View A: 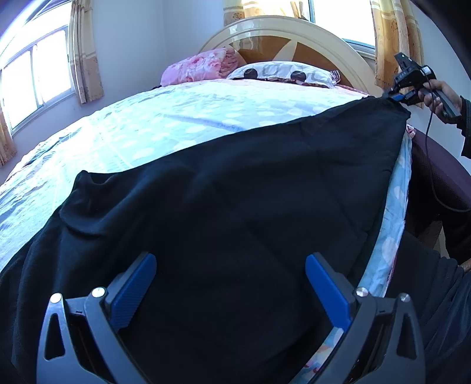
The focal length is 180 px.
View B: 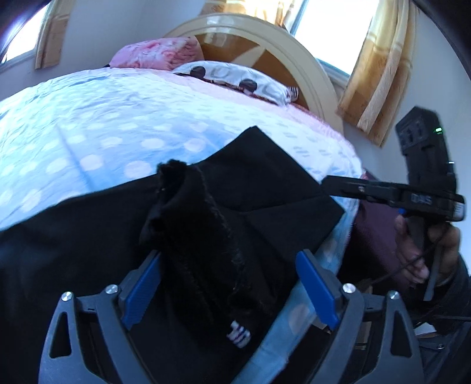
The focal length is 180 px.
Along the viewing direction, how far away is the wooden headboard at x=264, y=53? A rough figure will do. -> ~0.81 metres
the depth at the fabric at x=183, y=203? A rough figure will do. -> ~0.11 metres
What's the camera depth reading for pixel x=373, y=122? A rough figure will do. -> ~0.59 metres
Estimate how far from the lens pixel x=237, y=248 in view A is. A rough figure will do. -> ~0.11 metres
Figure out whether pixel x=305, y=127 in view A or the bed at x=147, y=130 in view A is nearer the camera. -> pixel x=305, y=127 in view A
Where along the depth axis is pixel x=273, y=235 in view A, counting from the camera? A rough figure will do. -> ~0.12 metres
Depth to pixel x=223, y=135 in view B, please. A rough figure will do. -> ~0.27 metres
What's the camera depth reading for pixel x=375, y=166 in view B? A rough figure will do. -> ~0.78 metres
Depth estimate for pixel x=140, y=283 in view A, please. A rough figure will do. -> ~0.08 metres
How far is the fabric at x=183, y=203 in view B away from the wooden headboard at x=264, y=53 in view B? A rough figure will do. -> ~1.18 metres
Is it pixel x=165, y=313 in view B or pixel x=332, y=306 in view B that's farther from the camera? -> pixel x=165, y=313 in view B
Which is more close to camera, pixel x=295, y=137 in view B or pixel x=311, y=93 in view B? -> pixel x=295, y=137 in view B
